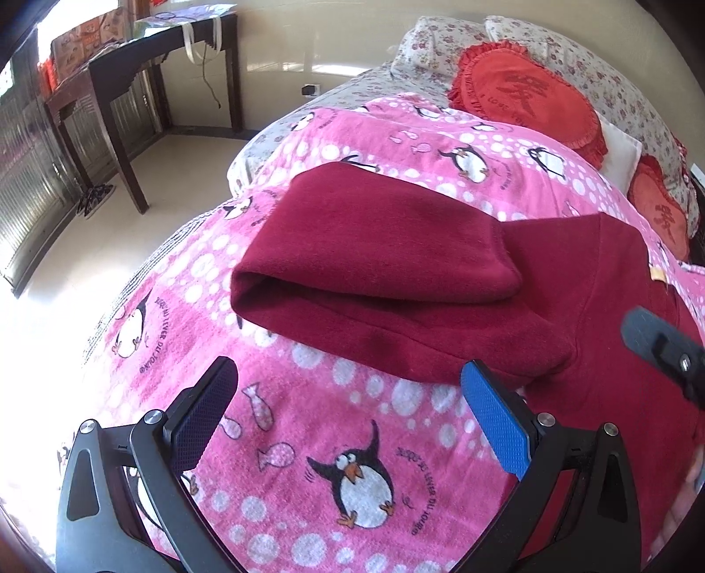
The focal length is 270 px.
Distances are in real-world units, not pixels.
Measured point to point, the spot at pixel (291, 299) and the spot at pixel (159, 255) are 19.5 centimetres apart.
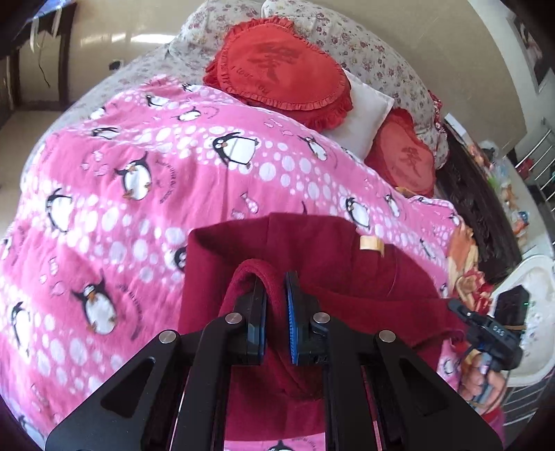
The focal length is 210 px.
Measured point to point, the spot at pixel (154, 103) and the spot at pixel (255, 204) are 28.4 centimetres apart.
